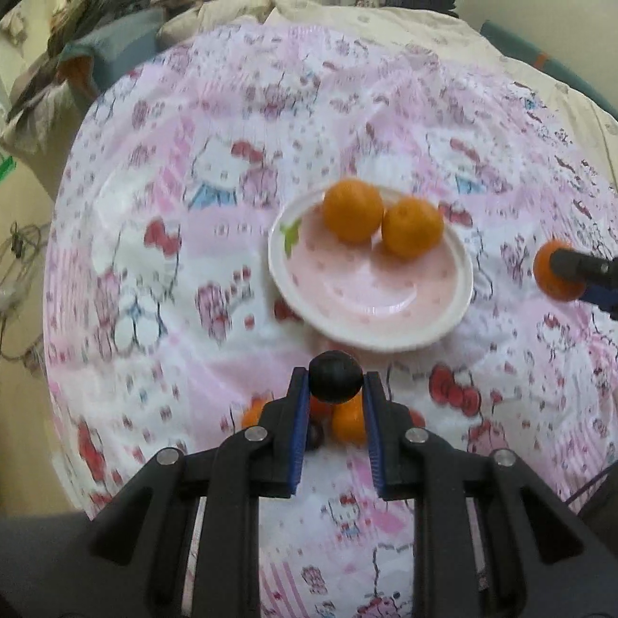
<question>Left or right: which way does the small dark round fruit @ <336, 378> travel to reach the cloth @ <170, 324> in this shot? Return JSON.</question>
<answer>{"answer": "left"}</answer>
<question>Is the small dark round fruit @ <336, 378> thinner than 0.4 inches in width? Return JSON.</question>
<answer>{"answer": false}</answer>
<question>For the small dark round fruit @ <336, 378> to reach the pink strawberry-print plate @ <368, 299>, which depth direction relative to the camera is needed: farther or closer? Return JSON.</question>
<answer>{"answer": "farther"}</answer>
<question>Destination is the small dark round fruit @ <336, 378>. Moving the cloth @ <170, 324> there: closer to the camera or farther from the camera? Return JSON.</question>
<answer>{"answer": "closer"}</answer>
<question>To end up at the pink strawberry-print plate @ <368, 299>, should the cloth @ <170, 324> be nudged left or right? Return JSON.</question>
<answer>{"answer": "right"}</answer>
